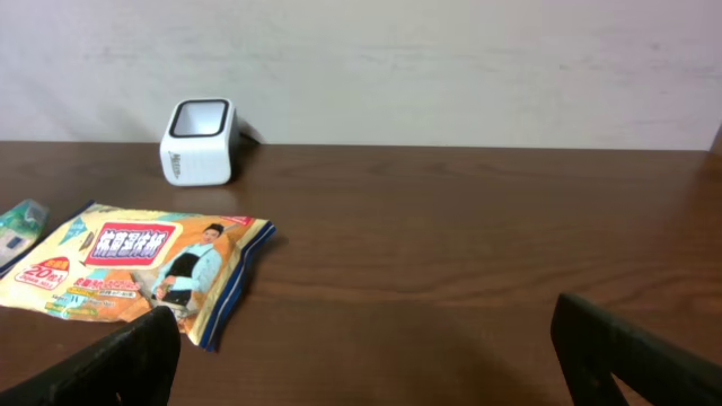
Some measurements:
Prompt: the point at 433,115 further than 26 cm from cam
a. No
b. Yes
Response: b. Yes

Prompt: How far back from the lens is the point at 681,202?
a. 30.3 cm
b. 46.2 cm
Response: b. 46.2 cm

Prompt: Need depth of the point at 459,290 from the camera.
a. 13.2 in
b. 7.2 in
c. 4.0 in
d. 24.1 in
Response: a. 13.2 in

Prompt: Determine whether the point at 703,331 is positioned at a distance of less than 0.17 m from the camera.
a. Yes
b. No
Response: b. No

